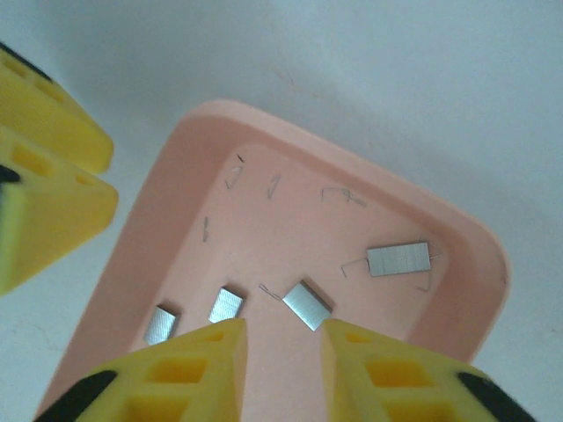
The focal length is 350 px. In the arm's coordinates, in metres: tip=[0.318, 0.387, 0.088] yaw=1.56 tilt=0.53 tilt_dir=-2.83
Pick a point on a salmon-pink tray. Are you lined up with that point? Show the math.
Salmon-pink tray: pixel (176, 176)
Spot straight below the gripper: (309, 289)
Error right in the image ≈ -0.054 m
Error up in the image ≈ 0.049 m
Image right, in the arm's axes = (cos(yaw), sin(yaw)) = (cos(1.56), sin(1.56)) = (0.011, 1.000)
Image up, in the arm's axes = (-sin(yaw), cos(yaw)) = (-1.000, 0.011)
Move = error right × image right + error up × image up = -0.054 × (0.011, 1.000) + 0.049 × (-1.000, 0.011) = (-0.050, -0.053) m
Target = tip + move = (0.318, 0.387) + (-0.050, -0.053) = (0.268, 0.334) m
Length of the move = √((-0.050)² + (-0.053)²) = 0.073 m
Lined up (within 0.02 m)? 0.073 ≥ 0.02, so no
